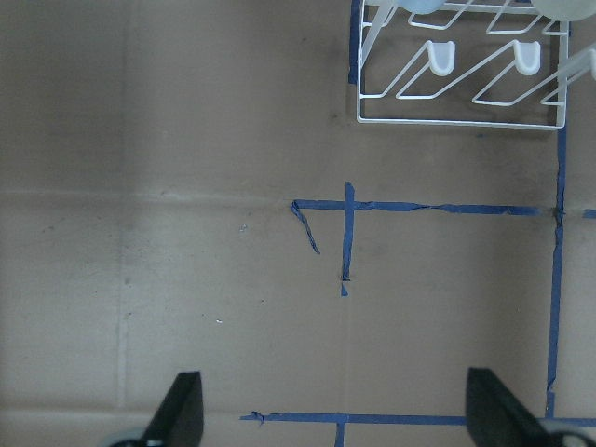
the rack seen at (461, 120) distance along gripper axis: 341 mm
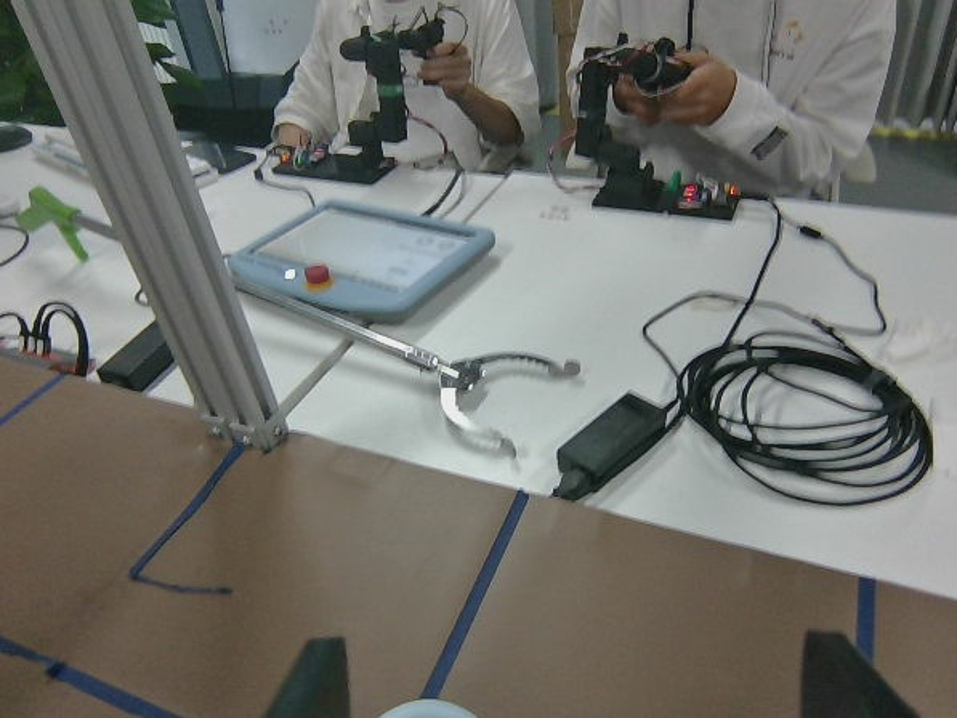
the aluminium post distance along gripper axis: 347 mm
